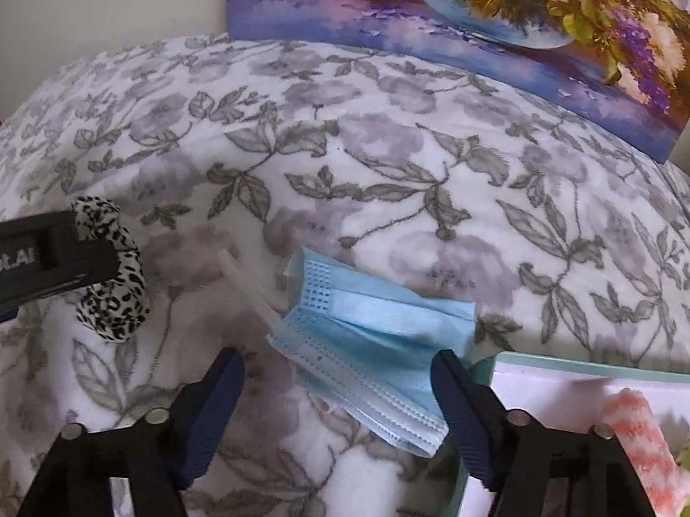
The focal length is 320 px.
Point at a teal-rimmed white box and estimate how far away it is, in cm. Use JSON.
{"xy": [590, 368], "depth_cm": 11.9}
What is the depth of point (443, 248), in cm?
18.0
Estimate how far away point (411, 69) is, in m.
0.274
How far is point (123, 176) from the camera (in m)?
0.200
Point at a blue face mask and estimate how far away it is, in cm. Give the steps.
Location: (370, 343)
Opposite edges: (347, 412), (390, 282)
Apparent span = √((390 - 347)² + (412 - 282)²) = 137 px
Actual span ≈ 5.7 cm
Distance from the camera = focal length × actual span / apparent span = 320 × 5.7 / 137 = 13.3 cm
